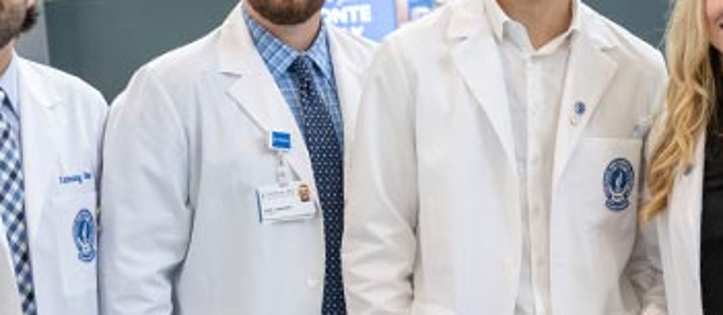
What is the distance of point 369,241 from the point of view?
3118 mm

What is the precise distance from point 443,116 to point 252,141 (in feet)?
1.86

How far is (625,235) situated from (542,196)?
24 centimetres

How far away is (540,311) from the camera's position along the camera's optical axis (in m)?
3.03

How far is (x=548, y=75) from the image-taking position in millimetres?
3159

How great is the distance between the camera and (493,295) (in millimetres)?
3009

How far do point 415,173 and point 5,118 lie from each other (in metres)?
1.04

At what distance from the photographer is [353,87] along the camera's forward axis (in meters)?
3.59

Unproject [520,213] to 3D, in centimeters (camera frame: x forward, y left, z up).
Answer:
(305, -39, -14)

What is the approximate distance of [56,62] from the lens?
15.7m

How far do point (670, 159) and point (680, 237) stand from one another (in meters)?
0.19

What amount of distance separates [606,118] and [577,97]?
0.31ft

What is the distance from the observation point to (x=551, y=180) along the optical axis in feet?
10.1

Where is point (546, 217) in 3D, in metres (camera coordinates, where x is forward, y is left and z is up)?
(3.06, -0.46, -0.15)

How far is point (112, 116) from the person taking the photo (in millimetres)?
3408

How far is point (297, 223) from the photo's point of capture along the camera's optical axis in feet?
10.9

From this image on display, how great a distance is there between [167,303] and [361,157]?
2.18ft

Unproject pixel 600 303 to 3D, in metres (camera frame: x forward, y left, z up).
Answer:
(3.01, -0.59, -0.36)
